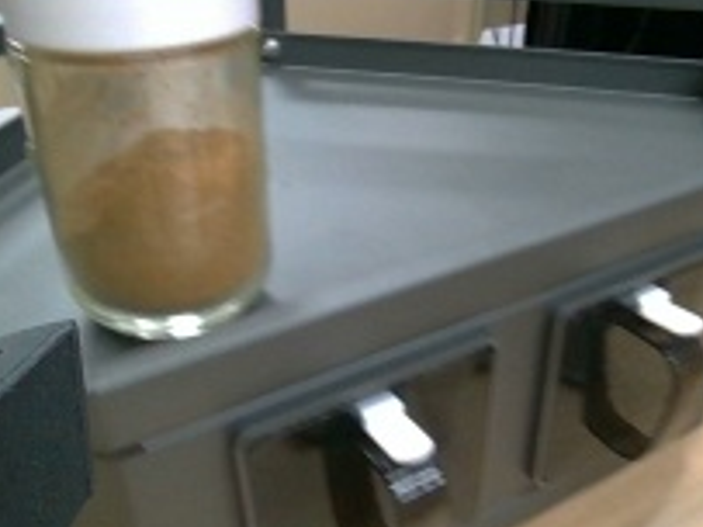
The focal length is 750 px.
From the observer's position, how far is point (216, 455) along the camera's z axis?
20.5cm

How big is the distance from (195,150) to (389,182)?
0.14 m

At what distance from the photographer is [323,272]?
263 mm

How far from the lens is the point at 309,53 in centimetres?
45.9

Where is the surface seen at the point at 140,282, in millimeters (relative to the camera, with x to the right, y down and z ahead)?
(-57, 5, 205)

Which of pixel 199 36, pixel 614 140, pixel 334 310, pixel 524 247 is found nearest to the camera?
pixel 199 36

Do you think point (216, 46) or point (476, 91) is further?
point (476, 91)

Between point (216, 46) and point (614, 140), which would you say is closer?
point (216, 46)

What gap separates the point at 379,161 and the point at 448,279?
0.433 feet

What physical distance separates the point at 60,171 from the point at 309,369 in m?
0.08

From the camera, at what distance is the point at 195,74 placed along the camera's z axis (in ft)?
0.60

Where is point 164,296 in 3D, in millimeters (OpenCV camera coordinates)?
(-51, 9, 207)

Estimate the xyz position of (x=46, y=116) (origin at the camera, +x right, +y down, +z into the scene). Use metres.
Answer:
(-0.075, -0.036, 0.188)

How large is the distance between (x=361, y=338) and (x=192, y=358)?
5.1 centimetres

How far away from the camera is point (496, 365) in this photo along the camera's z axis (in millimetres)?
250

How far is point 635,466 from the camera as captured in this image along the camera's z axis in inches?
14.12

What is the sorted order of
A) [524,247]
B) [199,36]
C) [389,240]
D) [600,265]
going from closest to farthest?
[199,36] → [524,247] → [600,265] → [389,240]

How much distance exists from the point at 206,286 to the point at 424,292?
6.3 centimetres

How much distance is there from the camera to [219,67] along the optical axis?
0.19 meters

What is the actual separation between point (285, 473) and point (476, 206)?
13.8 centimetres

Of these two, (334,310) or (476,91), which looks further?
(476,91)

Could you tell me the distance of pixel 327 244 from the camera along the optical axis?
0.28m

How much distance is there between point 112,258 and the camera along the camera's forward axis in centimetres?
20.2
